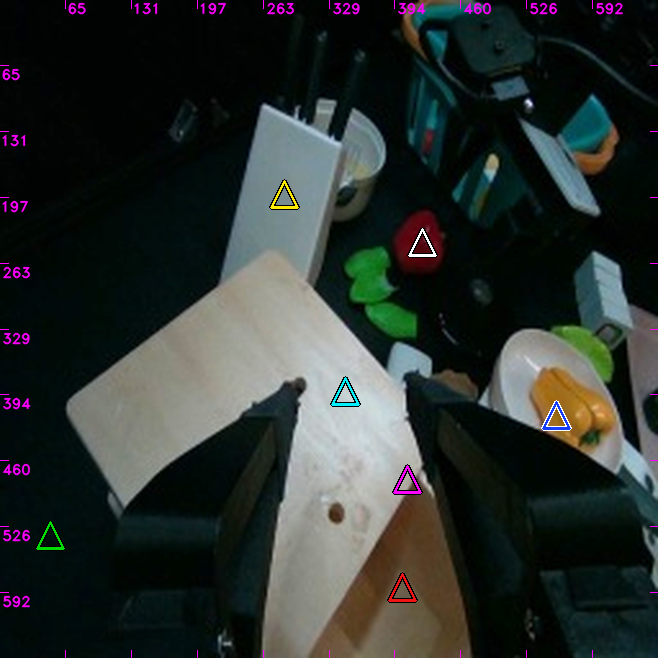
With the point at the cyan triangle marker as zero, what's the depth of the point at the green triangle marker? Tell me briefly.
The point at the green triangle marker is farther by 4.1 cm.
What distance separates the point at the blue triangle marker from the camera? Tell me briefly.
32.4 cm, roughly.
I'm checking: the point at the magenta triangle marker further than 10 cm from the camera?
Yes.
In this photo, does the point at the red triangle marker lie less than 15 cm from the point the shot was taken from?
No.
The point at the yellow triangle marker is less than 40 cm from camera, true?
Yes.
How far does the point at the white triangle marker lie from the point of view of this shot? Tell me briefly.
Maybe 42.0 cm.
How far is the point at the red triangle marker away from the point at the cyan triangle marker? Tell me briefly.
Around 12.2 cm, point to point.
